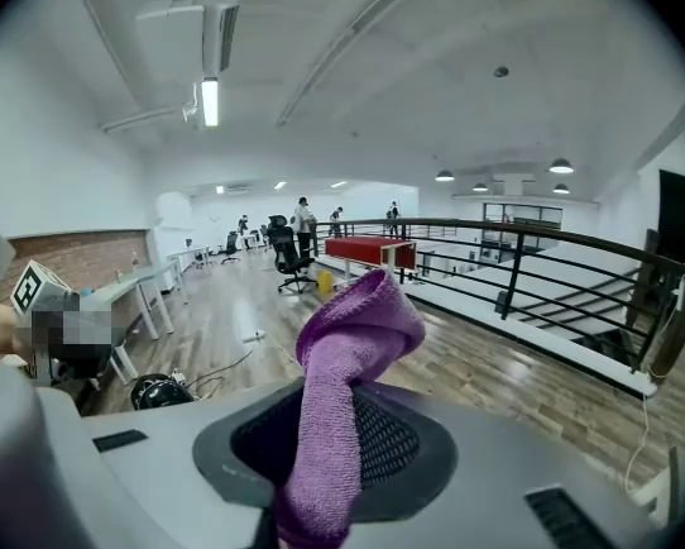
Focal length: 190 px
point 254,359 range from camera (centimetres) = 140
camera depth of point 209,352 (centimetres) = 146
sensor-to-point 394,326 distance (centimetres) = 11
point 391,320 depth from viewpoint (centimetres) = 10
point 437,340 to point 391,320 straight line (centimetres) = 175
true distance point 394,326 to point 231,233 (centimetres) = 601
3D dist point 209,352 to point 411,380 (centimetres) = 174
